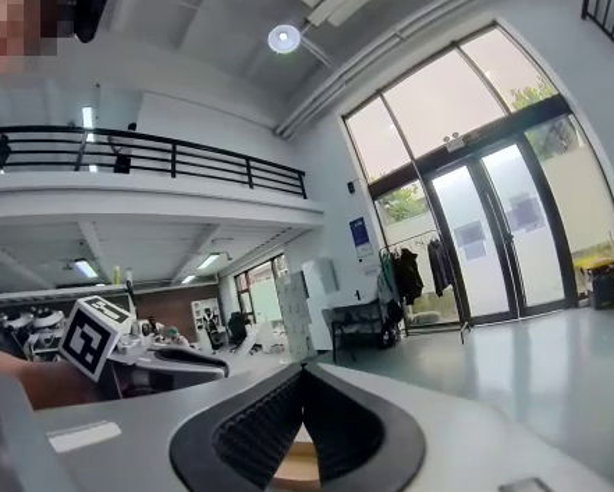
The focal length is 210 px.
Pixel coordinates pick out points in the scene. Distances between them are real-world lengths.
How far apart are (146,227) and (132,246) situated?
31.97 inches

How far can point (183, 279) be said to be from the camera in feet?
16.98

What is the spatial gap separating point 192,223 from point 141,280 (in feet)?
12.45

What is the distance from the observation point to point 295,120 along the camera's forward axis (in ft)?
13.92

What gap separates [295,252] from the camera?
4.69m

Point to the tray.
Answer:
(297, 463)

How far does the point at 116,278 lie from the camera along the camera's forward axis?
178.5 centimetres

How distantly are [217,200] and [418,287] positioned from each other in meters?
3.11

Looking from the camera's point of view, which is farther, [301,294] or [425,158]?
[301,294]

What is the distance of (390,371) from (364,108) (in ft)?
14.86

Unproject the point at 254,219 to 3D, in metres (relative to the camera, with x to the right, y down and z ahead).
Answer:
(-0.808, -0.411, 3.153)

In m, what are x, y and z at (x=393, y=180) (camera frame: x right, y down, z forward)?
(1.453, -1.117, 3.354)

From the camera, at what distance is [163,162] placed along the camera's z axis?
2577 millimetres

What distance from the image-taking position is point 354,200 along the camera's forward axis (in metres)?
3.63

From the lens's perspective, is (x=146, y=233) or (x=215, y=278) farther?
(x=215, y=278)

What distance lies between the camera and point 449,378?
151.3 centimetres

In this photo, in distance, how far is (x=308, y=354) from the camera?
12.564 ft

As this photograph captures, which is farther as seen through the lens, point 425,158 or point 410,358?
point 425,158
